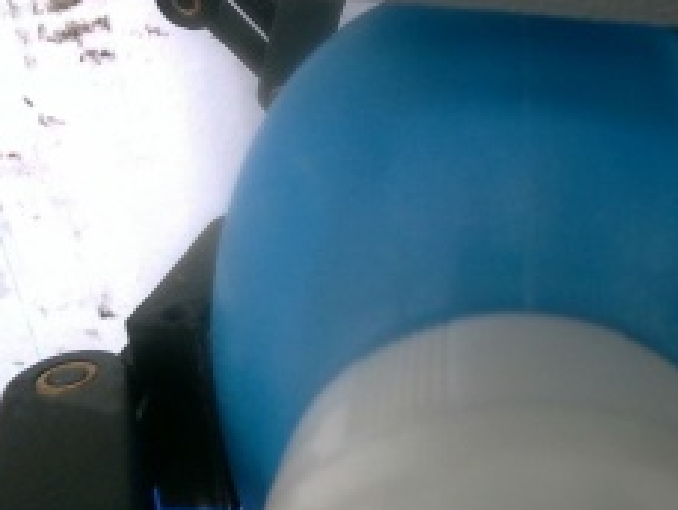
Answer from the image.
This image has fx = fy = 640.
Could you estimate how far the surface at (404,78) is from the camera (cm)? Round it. Around 7 cm.
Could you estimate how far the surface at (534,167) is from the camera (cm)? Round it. Around 6 cm.
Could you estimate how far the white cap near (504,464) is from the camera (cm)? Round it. Around 5 cm.
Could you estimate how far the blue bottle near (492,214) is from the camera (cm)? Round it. Around 6 cm.
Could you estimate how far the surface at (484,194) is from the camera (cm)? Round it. Around 6 cm.
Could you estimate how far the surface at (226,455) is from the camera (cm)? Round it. Around 8 cm.
